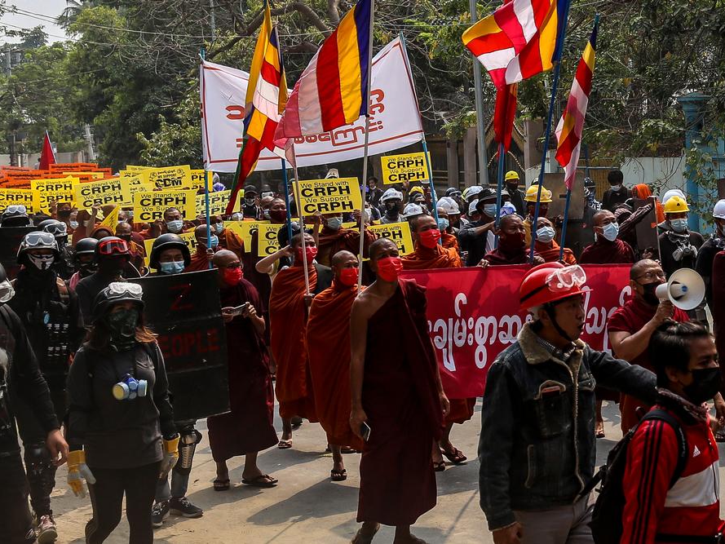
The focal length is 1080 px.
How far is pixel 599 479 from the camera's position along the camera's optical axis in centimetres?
369

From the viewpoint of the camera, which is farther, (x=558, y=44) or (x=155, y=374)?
(x=558, y=44)

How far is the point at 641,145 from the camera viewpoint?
17731 mm

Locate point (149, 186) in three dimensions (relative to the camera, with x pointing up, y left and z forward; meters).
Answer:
(1.22, 3.04, 15.42)

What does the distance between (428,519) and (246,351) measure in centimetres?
185

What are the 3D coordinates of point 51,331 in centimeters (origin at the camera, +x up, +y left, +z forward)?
(-39, 202, 702)

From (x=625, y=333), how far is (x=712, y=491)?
2.46m

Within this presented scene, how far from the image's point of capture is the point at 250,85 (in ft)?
26.7

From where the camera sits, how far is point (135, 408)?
17.4ft

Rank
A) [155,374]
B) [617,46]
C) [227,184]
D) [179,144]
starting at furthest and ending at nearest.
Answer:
[179,144]
[227,184]
[617,46]
[155,374]

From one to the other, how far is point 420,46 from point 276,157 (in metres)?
18.8

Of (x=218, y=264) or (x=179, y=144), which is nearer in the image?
(x=218, y=264)

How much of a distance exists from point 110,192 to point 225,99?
16.8 ft

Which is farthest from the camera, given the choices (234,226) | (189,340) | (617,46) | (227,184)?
(227,184)

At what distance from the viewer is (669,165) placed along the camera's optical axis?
19774mm

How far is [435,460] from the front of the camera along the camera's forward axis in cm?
808

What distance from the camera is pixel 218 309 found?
22.4 ft

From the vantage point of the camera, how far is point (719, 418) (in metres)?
3.98

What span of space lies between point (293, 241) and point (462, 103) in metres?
22.0

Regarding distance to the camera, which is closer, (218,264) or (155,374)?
(155,374)

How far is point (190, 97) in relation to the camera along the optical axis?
29317 mm

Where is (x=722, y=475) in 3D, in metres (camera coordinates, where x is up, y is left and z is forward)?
(-1.45, -2.57, 7.68)

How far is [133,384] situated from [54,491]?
325cm
